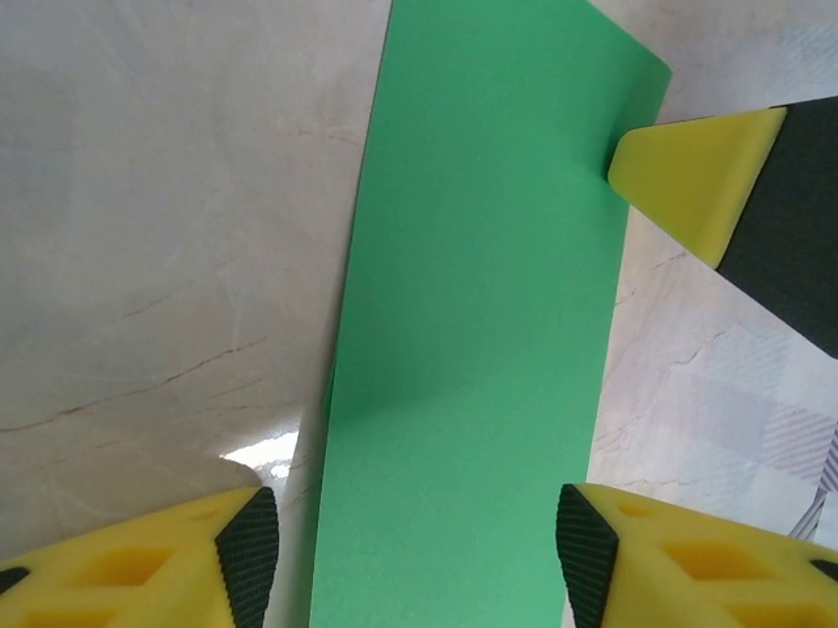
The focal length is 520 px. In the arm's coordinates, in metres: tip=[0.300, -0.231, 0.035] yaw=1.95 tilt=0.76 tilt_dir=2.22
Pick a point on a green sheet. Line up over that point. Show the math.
Green sheet: pixel (487, 236)
Going straight down, the gripper lands at: (357, 470)
Gap right in the image ≈ 0.035 m
Gap up in the image ≈ 0.045 m
Image right, in the arm's axes = (cos(yaw), sin(yaw)) = (cos(1.95), sin(1.95)) = (-0.370, 0.929)
Image up, in the arm's axes = (-sin(yaw), cos(yaw)) = (-0.929, -0.370)
Move = gap right * image right + gap up * image up = 0.035 * (-0.370, 0.929) + 0.045 * (-0.929, -0.370) = (-0.055, 0.016) m
Target = tip + move = (0.300, -0.231) + (-0.055, 0.016) = (0.245, -0.215) m
Distance to move = sqrt((-0.055)^2 + 0.016^2) = 0.057 m
Already lined up (within 0.02 m)? 0.057 >= 0.02, so no
